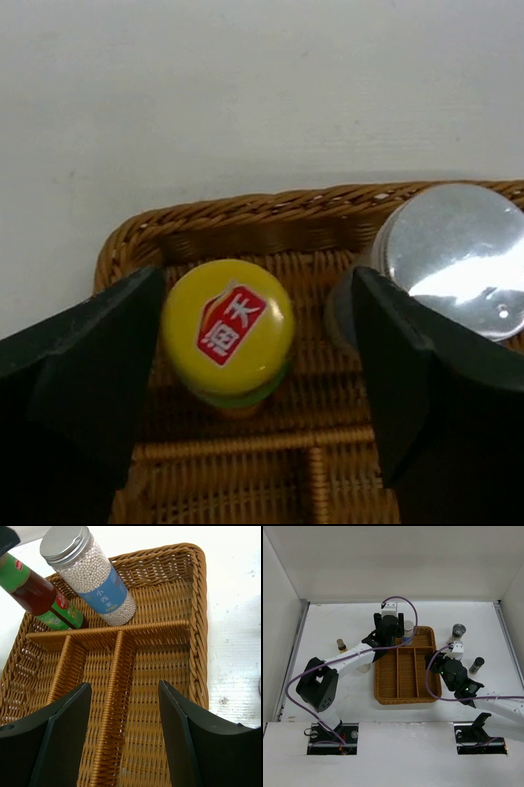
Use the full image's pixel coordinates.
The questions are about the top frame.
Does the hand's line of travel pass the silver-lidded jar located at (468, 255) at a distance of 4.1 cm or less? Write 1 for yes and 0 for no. 0
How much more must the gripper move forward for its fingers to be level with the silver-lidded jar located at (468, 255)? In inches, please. 0.7 in
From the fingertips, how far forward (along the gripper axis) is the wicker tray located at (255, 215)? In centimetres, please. 9.8 cm
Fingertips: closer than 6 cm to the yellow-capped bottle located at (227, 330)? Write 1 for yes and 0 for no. 1
